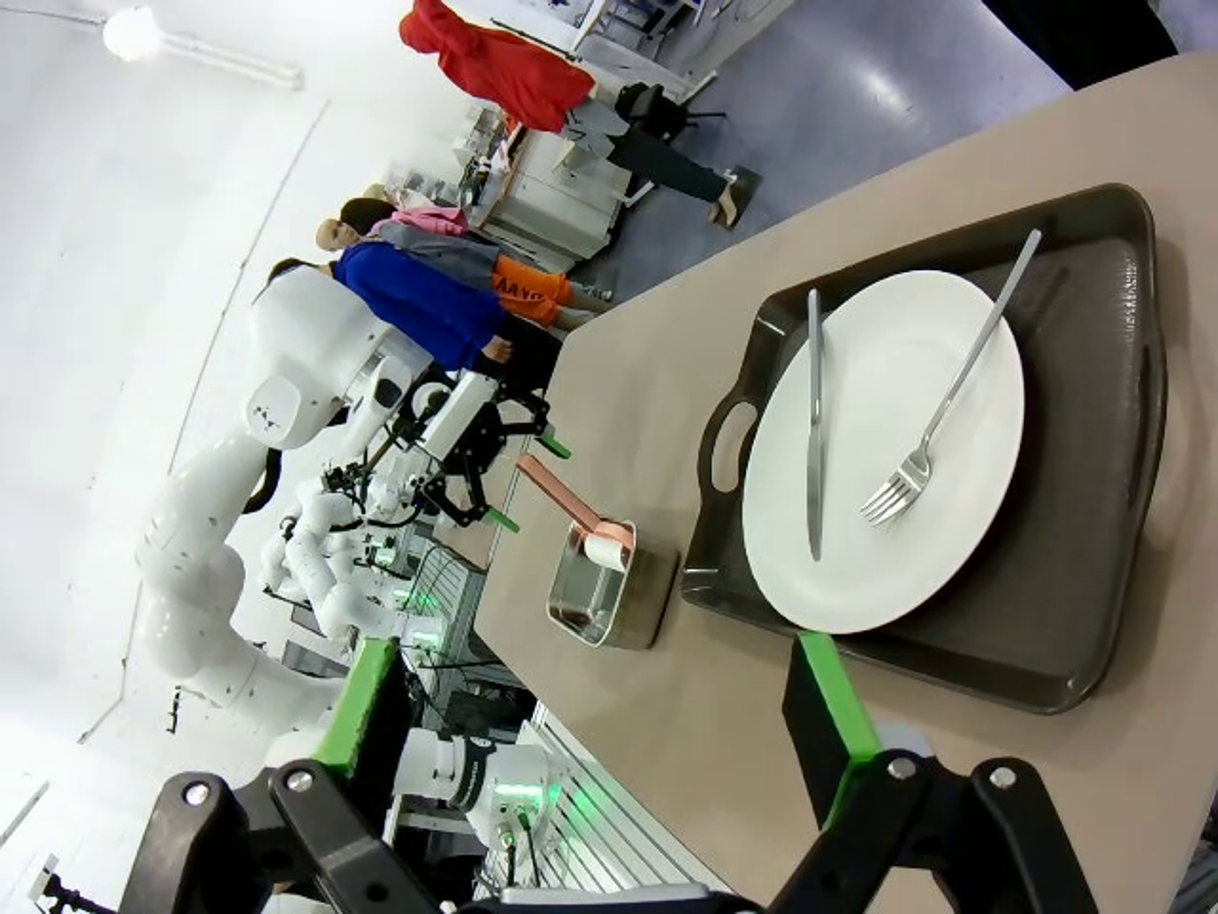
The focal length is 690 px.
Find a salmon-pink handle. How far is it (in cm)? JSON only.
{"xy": [577, 509], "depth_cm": 70.1}
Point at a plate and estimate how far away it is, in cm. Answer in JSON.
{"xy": [899, 341], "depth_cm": 45.3}
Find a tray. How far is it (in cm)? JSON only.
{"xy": [1017, 633], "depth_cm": 31.7}
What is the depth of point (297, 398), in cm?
60.3
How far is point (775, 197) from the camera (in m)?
2.616
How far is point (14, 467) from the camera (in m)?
3.483
